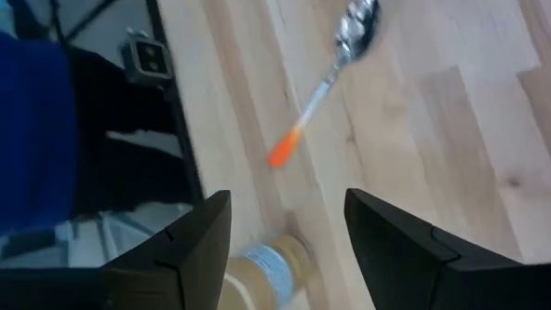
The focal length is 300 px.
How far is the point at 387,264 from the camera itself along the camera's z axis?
0.257 ft

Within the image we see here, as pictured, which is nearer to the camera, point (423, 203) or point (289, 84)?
point (423, 203)

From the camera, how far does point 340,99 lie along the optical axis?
0.271 m

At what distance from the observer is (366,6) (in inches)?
9.18

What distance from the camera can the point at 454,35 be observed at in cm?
22.7

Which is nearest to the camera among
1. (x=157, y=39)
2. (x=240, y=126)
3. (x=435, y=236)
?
(x=435, y=236)

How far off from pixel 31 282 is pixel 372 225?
76 mm

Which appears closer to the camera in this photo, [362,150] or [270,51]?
[362,150]

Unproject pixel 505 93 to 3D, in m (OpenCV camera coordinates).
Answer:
(0.161, -0.043, 0.215)

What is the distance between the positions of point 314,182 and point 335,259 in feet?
0.240

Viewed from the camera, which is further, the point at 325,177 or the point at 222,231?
the point at 325,177

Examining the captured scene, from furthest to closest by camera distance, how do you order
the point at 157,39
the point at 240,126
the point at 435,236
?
1. the point at 157,39
2. the point at 240,126
3. the point at 435,236

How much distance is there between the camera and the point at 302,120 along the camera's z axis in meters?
0.288

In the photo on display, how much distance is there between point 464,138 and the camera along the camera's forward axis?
22.8 cm

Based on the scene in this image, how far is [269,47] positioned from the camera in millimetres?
302

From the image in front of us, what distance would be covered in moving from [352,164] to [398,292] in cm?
20.1

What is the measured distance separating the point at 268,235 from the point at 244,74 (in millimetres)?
171

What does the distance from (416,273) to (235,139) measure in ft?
0.906

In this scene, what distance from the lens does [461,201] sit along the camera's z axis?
232mm

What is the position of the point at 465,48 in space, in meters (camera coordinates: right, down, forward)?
(0.139, -0.078, 0.224)

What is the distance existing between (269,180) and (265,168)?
1.3cm

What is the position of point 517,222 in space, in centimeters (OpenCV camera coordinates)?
(17.0, 4.8, 21.7)

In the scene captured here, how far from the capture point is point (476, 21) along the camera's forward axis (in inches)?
8.67
